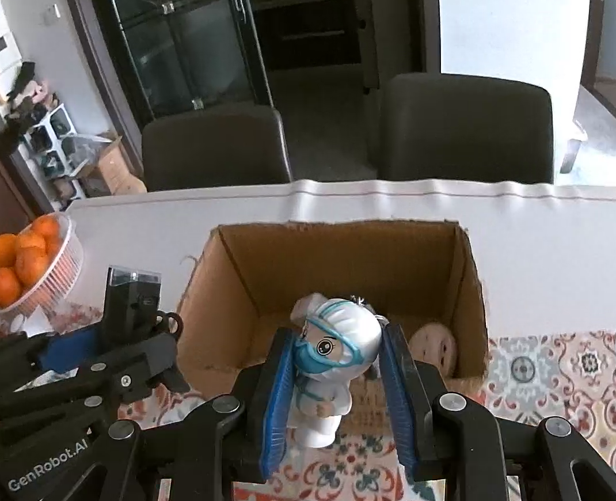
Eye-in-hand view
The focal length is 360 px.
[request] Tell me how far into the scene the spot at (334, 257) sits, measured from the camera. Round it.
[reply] Approximately 34 centimeters.
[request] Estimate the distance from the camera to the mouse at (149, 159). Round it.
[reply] This photo doesn't show any mouse.
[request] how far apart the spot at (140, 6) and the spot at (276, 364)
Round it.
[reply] Roughly 176 centimeters.
